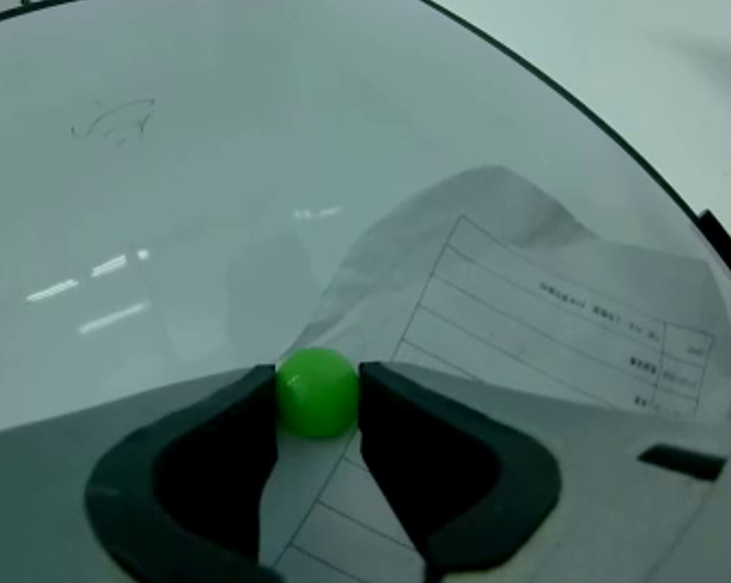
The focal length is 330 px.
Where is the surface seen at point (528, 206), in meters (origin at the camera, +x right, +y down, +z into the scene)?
(0.104, -0.049, 0.197)

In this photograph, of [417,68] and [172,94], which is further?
[417,68]

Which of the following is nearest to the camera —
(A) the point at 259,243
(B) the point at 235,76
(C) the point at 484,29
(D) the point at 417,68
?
(A) the point at 259,243

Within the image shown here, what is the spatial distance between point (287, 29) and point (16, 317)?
0.968ft

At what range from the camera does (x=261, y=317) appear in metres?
0.120

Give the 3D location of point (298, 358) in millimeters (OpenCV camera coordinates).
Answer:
(-23, 24, 113)

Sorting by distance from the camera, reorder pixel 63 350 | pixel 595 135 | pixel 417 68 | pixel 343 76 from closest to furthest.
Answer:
pixel 63 350 < pixel 343 76 < pixel 417 68 < pixel 595 135

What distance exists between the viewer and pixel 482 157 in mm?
209

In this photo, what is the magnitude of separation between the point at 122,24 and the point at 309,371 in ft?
1.039

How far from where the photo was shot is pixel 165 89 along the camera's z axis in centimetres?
15.4

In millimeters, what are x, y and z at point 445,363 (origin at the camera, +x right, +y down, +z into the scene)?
(33, 30, 138)

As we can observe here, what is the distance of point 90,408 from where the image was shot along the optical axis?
90mm

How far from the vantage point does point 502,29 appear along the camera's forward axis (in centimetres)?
70.5

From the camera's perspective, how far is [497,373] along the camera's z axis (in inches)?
5.64

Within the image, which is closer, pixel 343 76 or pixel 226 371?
pixel 226 371

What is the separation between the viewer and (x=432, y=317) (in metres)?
0.147

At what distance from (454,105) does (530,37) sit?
769 mm

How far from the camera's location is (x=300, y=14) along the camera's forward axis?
247 mm

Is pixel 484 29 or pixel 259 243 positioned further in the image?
pixel 484 29

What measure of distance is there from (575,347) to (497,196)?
97mm

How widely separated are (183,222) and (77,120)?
0.349ft

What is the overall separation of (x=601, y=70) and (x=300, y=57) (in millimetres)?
825

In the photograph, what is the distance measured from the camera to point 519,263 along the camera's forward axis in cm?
16.9
